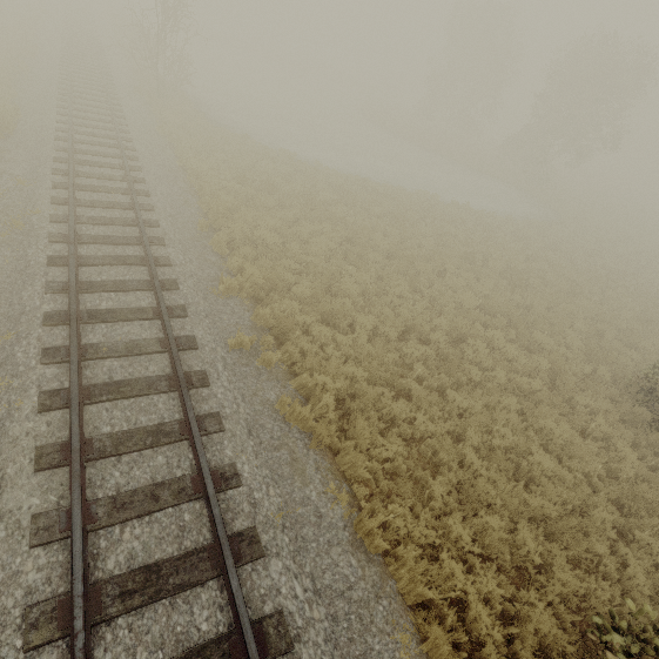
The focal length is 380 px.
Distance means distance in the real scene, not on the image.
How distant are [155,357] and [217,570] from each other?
3.86 m

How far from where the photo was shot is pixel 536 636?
5.50 m

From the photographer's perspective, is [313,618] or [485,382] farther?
[485,382]

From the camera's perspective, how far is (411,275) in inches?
513

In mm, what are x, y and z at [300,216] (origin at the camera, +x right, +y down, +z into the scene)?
(-1174, -4444, 14960)

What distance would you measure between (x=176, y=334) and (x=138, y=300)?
1315 mm

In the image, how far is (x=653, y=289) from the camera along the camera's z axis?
20264mm

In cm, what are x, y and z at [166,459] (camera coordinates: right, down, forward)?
(-241, 192, 547)

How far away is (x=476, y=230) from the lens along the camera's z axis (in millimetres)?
19981

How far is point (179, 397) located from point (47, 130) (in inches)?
520

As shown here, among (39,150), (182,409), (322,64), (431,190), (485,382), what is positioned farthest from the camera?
(322,64)

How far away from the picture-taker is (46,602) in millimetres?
3872

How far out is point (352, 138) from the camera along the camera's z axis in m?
31.8

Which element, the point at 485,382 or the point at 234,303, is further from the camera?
the point at 485,382

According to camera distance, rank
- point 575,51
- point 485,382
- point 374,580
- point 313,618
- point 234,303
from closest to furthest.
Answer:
point 313,618, point 374,580, point 234,303, point 485,382, point 575,51

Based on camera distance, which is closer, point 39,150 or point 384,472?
point 384,472

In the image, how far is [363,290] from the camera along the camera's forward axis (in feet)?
39.3

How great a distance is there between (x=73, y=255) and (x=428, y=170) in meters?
27.9

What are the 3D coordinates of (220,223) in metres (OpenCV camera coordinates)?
(-3.54, -3.41, 12.22)

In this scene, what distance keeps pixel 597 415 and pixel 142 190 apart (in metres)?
14.5

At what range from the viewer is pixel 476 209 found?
969 inches
